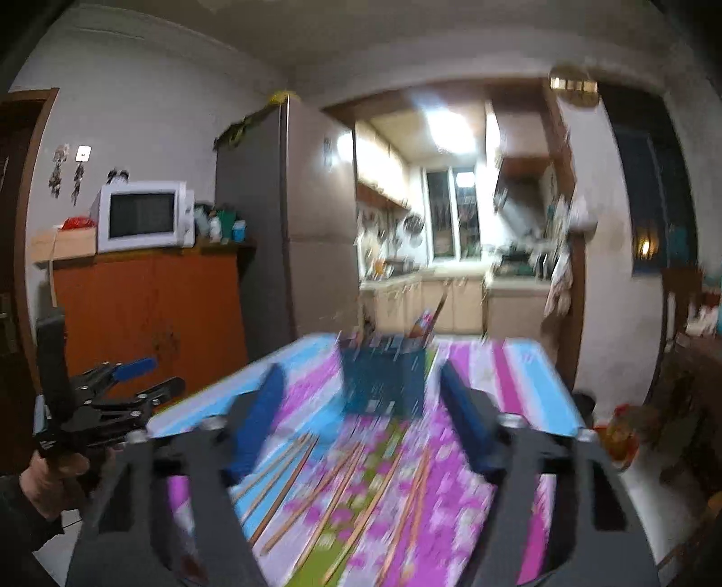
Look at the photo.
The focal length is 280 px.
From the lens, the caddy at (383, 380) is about 17in away.
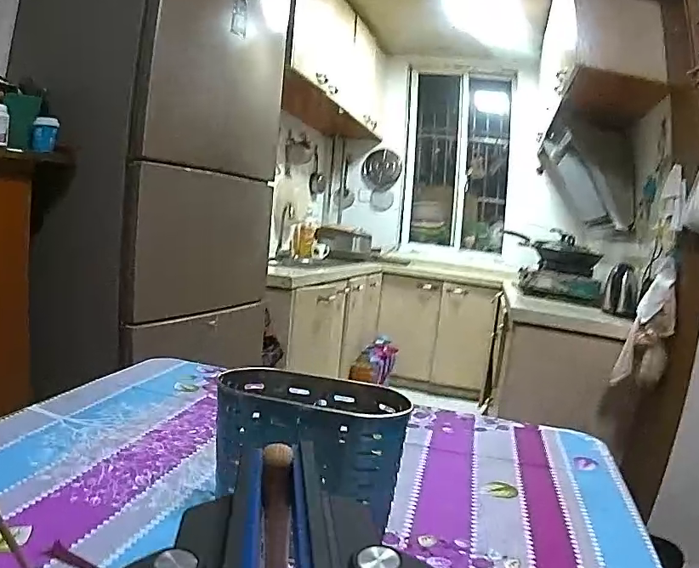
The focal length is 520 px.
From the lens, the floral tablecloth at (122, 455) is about 20in away.
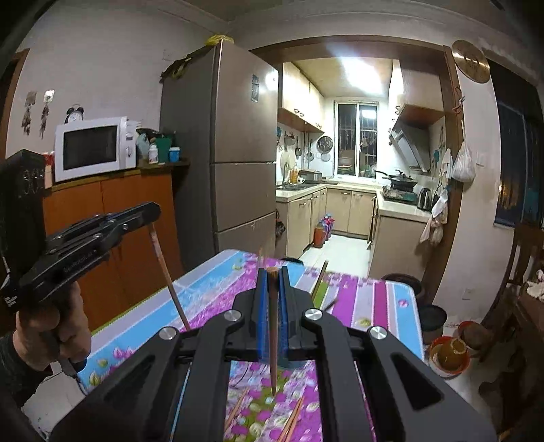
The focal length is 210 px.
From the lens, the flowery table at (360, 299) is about 22in away.
